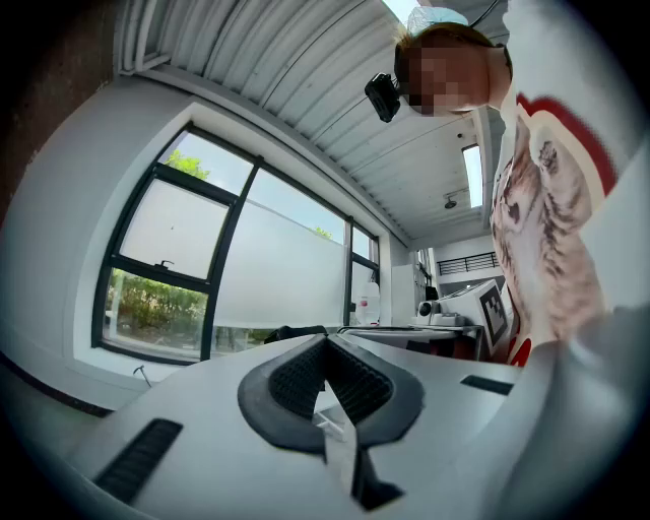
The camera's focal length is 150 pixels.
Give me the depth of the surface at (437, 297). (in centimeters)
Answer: 351.3
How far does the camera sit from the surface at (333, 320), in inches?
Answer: 81.6
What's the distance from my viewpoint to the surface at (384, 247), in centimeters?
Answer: 309.9
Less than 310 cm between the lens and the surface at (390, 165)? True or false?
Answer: True.
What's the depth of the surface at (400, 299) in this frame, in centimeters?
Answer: 250.4
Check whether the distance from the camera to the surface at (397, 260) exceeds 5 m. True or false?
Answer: False.
